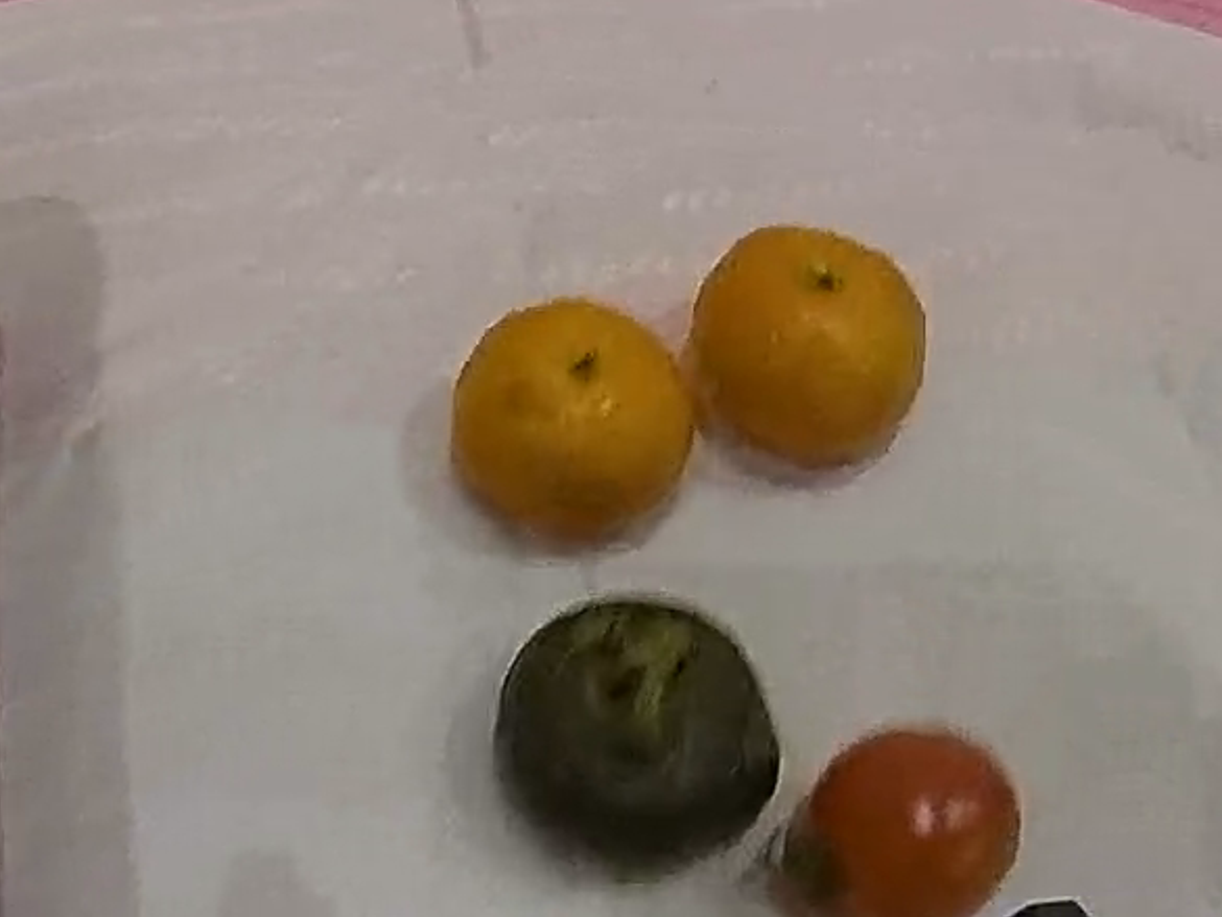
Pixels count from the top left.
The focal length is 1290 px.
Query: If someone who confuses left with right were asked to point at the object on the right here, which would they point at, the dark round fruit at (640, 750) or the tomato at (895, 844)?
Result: the dark round fruit
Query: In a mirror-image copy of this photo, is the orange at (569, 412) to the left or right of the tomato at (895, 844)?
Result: right
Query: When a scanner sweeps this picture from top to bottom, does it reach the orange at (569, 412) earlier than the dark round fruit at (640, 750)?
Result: yes
